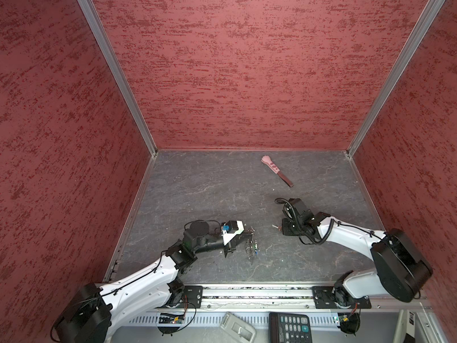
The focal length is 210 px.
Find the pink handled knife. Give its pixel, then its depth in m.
(266, 159), 1.155 m
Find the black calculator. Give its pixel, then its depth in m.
(283, 327), 0.676 m
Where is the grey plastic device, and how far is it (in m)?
(242, 330), 0.681 m
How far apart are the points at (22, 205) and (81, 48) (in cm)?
55.1
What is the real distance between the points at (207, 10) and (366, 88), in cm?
76.8
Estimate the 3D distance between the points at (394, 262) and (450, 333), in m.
0.541
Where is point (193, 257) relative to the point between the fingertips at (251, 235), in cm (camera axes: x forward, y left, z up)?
-10.0, 17.6, -3.5
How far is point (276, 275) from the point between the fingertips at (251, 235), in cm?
22.2
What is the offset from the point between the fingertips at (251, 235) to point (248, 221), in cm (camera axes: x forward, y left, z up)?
22.4, 0.3, -0.9
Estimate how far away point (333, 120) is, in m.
1.111
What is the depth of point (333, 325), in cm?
71.0
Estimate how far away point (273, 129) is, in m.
1.153
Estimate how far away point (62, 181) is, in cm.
64.0
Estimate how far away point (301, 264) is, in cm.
83.3
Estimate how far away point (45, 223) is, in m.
0.585
